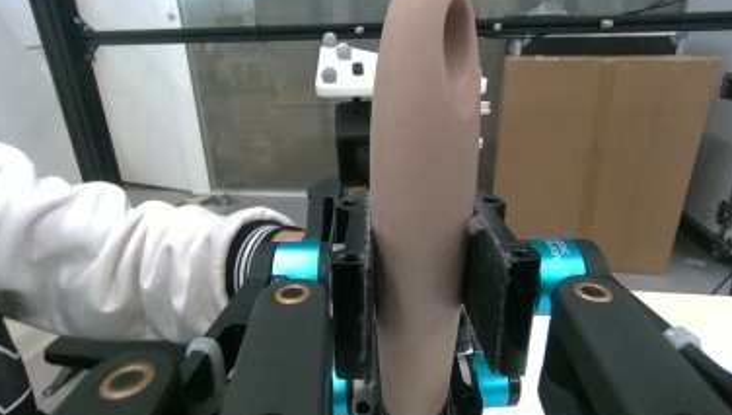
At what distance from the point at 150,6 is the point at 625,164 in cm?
259.4

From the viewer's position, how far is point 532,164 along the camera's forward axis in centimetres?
171.5

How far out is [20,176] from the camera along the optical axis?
0.359 meters

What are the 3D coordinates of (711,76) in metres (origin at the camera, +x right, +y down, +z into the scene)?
(1.228, -0.464, 1.474)

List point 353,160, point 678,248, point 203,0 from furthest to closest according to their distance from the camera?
point 203,0 → point 678,248 → point 353,160

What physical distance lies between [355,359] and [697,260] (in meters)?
2.269

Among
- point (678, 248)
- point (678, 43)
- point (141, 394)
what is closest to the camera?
point (141, 394)

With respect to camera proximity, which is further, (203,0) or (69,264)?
(203,0)

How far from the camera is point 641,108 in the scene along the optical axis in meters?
1.551

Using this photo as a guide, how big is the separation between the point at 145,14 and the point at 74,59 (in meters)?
2.015

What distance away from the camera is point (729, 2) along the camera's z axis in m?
1.571

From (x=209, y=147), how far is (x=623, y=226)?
7.803 ft

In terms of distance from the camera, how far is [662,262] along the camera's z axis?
171.7 centimetres

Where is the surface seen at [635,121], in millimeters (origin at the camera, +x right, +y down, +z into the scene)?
(1015, -323, 1568)

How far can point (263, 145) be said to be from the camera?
8.849ft

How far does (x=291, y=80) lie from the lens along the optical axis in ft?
8.273

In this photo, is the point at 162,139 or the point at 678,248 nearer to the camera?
the point at 678,248

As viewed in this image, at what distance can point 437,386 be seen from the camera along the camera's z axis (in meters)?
0.120

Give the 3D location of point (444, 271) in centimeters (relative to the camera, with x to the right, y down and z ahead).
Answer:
(1.7, 1.4, 9.4)

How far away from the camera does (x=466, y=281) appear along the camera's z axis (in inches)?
3.84

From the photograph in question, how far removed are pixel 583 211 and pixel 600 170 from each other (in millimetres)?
181

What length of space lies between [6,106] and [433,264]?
9.499 feet

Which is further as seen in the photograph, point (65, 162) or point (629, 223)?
point (65, 162)
